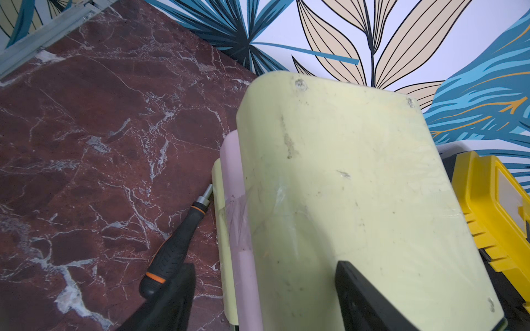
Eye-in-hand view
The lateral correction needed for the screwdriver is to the left.
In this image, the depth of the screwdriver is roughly 9.2 inches.
